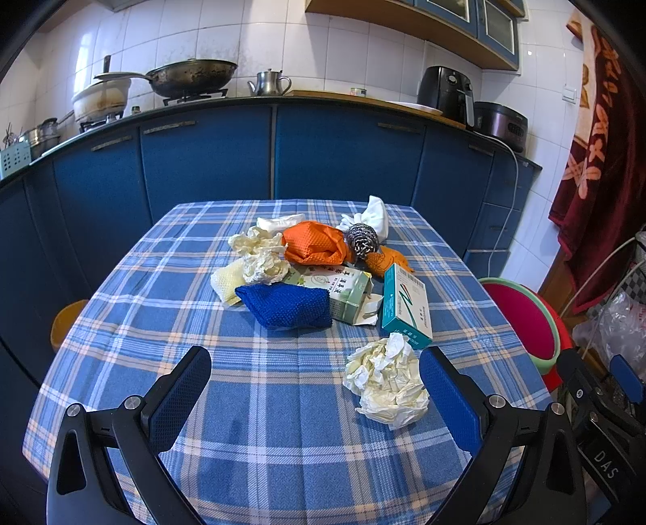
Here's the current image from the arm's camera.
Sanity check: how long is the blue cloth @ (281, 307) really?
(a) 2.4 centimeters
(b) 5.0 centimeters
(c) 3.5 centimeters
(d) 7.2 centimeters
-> (d) 7.2 centimeters
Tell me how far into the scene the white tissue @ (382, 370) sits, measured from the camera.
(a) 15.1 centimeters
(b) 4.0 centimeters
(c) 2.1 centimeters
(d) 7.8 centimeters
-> (a) 15.1 centimeters
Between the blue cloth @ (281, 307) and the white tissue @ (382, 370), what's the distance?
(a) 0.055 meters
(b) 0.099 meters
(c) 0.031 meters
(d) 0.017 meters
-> (b) 0.099 meters
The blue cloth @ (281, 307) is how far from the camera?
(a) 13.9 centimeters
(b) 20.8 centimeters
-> (b) 20.8 centimeters
